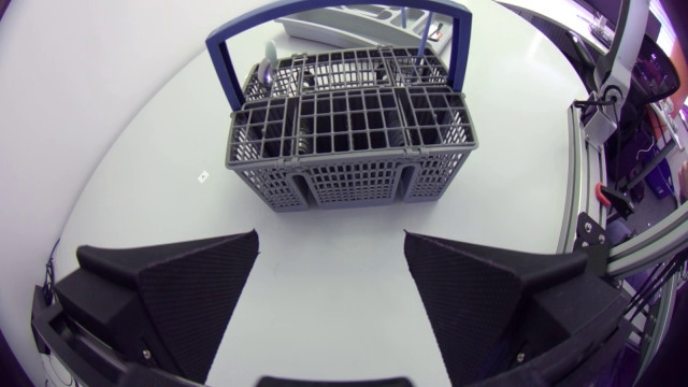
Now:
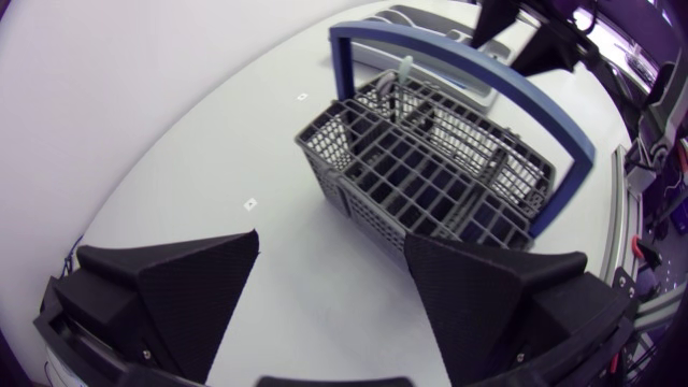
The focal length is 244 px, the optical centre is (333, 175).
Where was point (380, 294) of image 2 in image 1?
[324, 246]
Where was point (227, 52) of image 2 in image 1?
[181, 42]
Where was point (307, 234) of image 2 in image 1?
[254, 197]
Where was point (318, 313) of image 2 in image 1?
[268, 270]
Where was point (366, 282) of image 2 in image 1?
[309, 236]
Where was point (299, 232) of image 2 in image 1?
[246, 196]
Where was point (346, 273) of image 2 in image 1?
[291, 229]
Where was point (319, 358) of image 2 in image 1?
[274, 316]
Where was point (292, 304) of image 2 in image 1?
hidden
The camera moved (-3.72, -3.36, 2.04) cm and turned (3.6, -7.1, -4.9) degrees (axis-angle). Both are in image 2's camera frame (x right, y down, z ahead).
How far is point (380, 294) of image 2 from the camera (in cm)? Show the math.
In image 1: (324, 246)
Lens distortion: too large to triangulate
Depth by eye ≈ 24.7 cm
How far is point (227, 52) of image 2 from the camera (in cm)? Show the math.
In image 1: (181, 42)
Lens distortion: too large to triangulate
Depth by eye ≈ 53.4 cm
